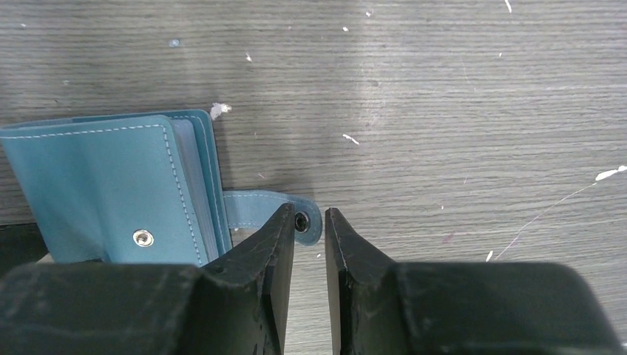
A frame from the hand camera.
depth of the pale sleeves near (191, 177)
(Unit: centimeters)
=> 13.6 cm
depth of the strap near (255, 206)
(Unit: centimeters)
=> 16.5 cm
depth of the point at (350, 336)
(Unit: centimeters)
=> 6.6 cm
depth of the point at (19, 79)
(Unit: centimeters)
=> 13.2 cm
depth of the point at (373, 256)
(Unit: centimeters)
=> 8.8 cm
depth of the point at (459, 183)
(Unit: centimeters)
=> 18.0 cm
